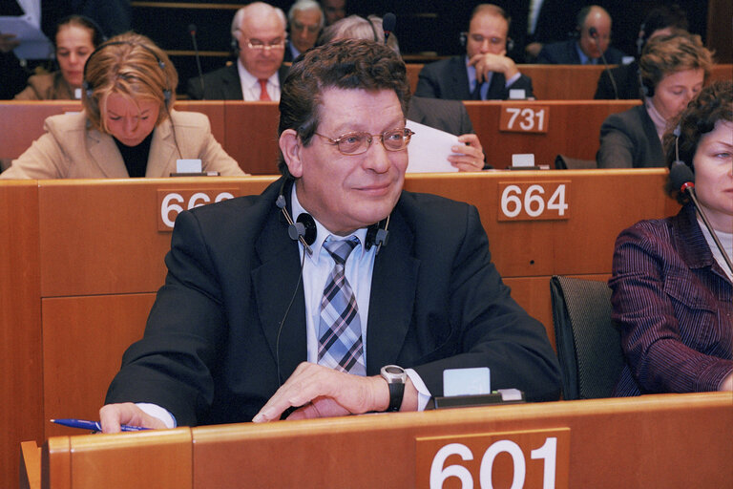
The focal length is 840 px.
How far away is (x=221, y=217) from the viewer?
155 cm

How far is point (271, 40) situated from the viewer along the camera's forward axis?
456 centimetres

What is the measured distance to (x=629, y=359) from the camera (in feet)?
5.62

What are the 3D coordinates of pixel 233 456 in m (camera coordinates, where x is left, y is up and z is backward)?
(0.11, -0.18, -0.72)

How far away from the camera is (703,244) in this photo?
1795 mm

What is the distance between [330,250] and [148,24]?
6.03 metres

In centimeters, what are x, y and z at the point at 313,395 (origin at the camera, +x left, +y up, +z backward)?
(8, -22, -120)

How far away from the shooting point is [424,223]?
160cm

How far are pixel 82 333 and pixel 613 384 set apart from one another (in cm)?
123

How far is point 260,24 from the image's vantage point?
178 inches

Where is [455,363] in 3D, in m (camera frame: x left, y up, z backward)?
(-0.15, -0.20, -1.38)

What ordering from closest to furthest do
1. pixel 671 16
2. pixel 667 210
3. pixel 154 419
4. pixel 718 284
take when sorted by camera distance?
1. pixel 154 419
2. pixel 718 284
3. pixel 667 210
4. pixel 671 16

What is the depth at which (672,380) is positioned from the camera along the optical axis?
1.61 meters

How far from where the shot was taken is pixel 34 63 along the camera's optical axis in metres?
6.56

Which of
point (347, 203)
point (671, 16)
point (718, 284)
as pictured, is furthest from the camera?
point (671, 16)

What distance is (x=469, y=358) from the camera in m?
1.38

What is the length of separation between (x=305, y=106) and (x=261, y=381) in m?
0.49

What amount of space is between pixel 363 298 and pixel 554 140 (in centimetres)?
270

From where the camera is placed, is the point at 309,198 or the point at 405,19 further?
the point at 405,19

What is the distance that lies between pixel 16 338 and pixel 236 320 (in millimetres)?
751

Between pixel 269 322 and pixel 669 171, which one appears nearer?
pixel 269 322

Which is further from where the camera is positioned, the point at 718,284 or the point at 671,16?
the point at 671,16

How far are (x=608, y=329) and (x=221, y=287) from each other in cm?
84
